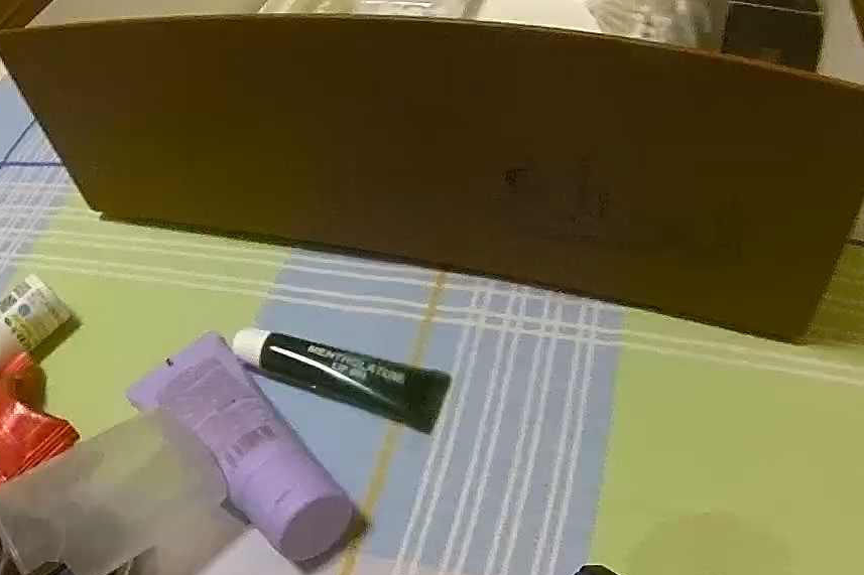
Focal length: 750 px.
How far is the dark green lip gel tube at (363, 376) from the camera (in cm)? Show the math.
Real span ≈ 8.3 cm
Edges: (237, 332), (440, 404)
Apparent span = sqrt((440 - 237)^2 + (404 - 332)^2) = 215 px
Distance from the camera = focal length * real span / apparent span = 750 * 8.3 / 215 = 29.0 cm
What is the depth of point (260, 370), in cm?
29.5
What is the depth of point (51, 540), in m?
0.221
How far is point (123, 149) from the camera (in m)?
0.314
